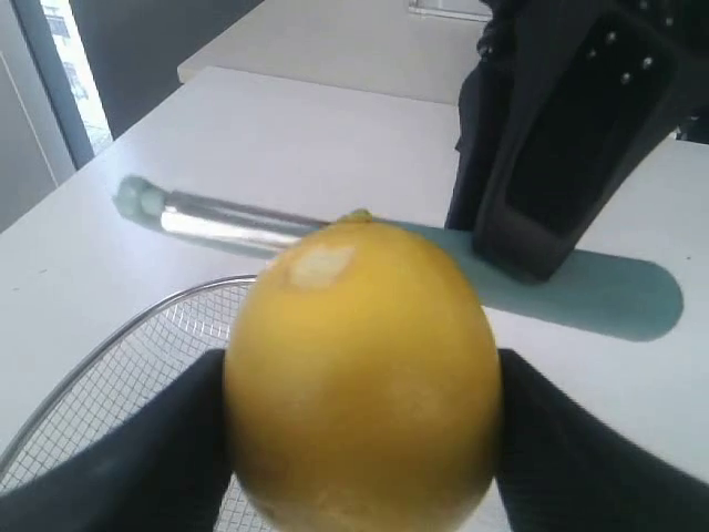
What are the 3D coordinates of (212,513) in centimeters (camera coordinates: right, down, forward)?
(-2.6, 5.0, 10.0)

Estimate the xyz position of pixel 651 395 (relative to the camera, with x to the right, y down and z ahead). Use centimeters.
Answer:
(21.4, 11.0, 39.3)

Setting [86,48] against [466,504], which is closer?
[466,504]

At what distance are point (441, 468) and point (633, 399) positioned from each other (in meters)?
0.358

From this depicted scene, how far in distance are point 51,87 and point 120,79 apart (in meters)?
0.116

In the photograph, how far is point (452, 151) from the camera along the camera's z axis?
0.635 metres

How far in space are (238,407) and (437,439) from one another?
34 millimetres

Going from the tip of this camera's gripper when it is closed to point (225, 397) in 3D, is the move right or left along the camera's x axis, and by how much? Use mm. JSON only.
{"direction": "left", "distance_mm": 25}

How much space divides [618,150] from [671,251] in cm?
45.1

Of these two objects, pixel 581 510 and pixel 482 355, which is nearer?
pixel 581 510

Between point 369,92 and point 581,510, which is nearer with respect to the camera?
point 581,510

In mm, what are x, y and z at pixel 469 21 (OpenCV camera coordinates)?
(204, -385, 961)

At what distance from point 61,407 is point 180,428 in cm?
33.3

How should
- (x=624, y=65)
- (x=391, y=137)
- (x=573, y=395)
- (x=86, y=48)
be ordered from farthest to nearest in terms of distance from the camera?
(x=86, y=48) → (x=391, y=137) → (x=573, y=395) → (x=624, y=65)

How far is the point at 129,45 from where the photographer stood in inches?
39.37

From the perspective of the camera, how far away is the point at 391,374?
8.8 centimetres

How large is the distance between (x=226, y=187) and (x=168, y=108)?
0.745 feet

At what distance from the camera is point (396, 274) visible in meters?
0.097

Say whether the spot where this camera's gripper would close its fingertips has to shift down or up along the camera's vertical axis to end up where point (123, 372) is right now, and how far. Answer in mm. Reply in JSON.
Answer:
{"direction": "down", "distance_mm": 60}

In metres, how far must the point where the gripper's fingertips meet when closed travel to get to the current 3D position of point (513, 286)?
0.049

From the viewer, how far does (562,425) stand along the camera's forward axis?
8.4cm

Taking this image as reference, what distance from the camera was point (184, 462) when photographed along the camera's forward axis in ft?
0.280

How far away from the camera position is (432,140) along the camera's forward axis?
25.84 inches

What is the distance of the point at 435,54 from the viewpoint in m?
0.853

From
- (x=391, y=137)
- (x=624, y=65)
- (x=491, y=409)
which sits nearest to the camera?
(x=491, y=409)

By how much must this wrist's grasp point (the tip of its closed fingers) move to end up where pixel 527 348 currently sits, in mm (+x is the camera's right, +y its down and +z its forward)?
(134, 51, 304)

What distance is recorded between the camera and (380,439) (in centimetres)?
8.8
